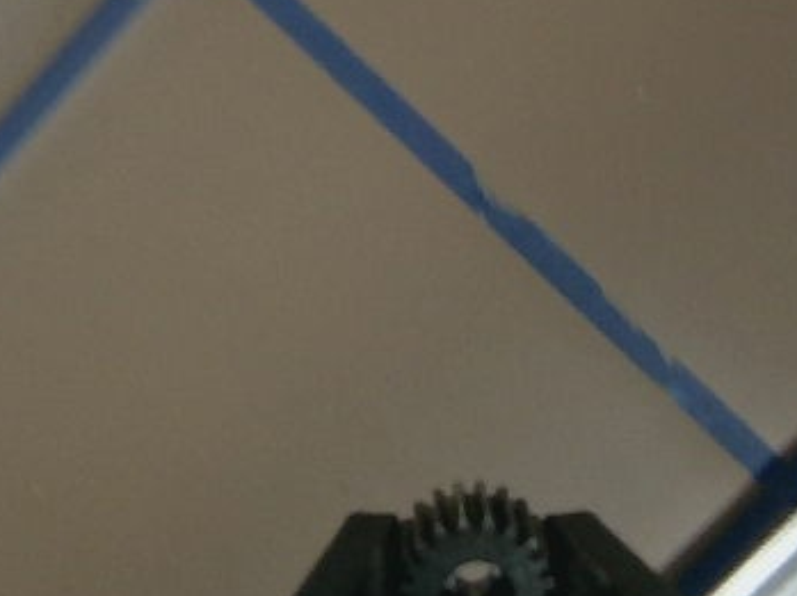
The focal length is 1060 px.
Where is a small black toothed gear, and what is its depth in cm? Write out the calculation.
Position in the image: (480, 585)
Edge pixels: (407, 573), (549, 573)
Size in the image = 549 − 407 = 142 px
True size ≈ 1.8 cm
Distance = focal length × true size ÷ size in the image = 1060 × 1.8 ÷ 142 = 13.4 cm
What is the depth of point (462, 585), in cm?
14.2
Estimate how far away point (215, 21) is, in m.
0.306
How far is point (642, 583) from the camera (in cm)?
12.3
